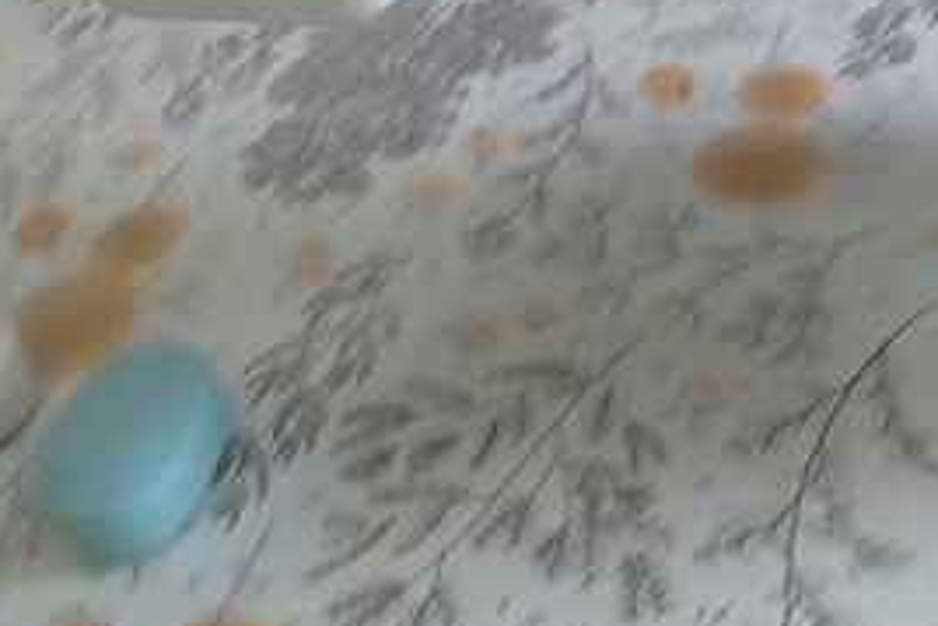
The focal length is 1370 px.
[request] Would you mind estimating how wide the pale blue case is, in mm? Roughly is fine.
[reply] 55 millimetres.
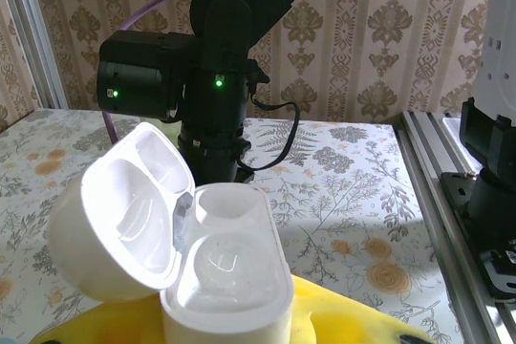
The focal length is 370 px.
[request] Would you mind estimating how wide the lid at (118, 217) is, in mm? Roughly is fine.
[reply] 23 millimetres.
